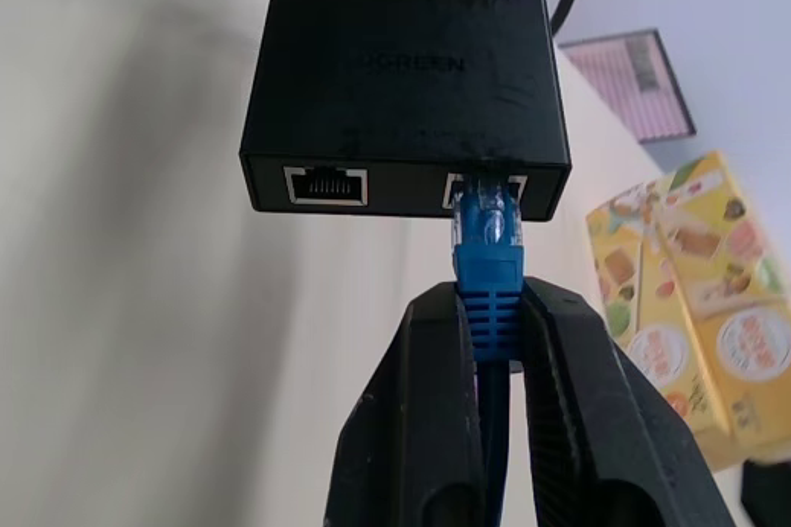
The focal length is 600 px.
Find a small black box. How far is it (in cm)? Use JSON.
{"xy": [397, 89], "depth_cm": 12.2}
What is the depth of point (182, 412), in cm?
17.1
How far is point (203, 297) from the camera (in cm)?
19.5
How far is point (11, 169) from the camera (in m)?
0.167
